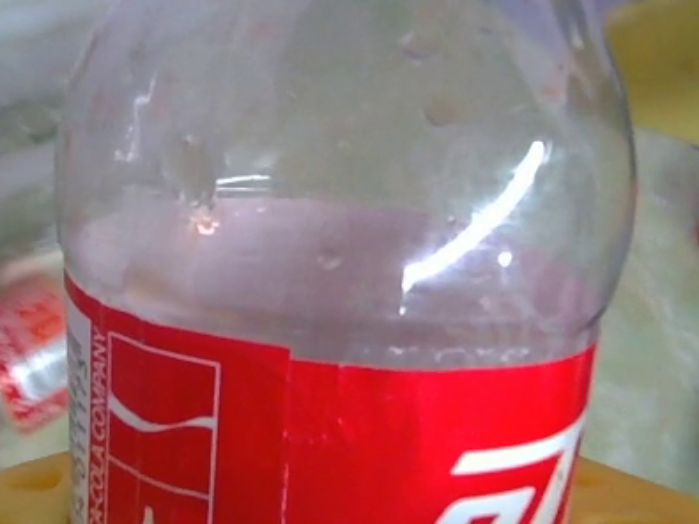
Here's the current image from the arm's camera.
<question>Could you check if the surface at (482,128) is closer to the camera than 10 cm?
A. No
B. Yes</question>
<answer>B</answer>
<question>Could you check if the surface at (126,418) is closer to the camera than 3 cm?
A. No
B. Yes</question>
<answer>A</answer>
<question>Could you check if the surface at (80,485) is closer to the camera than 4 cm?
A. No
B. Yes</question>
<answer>A</answer>
